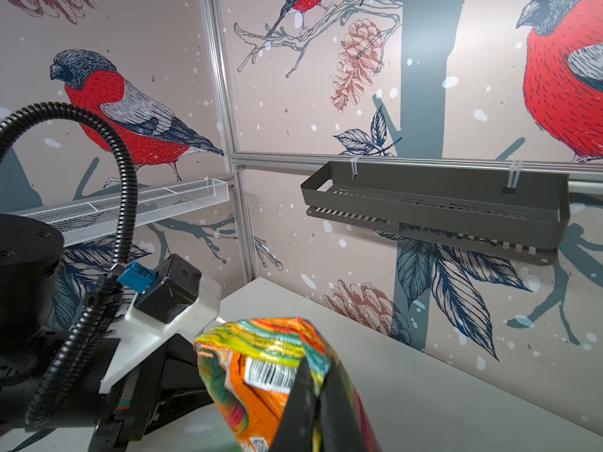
Which one is less deep in the scene, point (x=380, y=179) or point (x=84, y=144)?
A. point (x=380, y=179)
B. point (x=84, y=144)
A. point (x=380, y=179)

Which one is less deep in the scene, point (x=304, y=60) or point (x=175, y=312)?
A. point (x=175, y=312)
B. point (x=304, y=60)
A. point (x=175, y=312)

Which one is less deep in the scene, point (x=141, y=78) or point (x=385, y=145)?
A. point (x=141, y=78)
B. point (x=385, y=145)
B. point (x=385, y=145)

